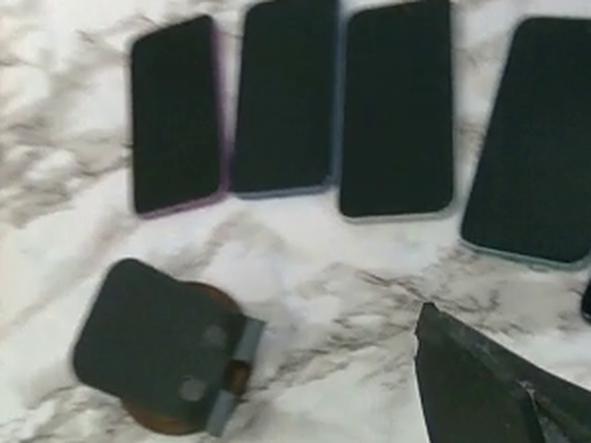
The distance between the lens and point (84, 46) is 594 mm.
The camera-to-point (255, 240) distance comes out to 484 mm.
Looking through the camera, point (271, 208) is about 488 mm away.
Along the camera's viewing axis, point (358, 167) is 472 mm out.
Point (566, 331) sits 409 mm from the camera.
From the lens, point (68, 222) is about 535 mm away.
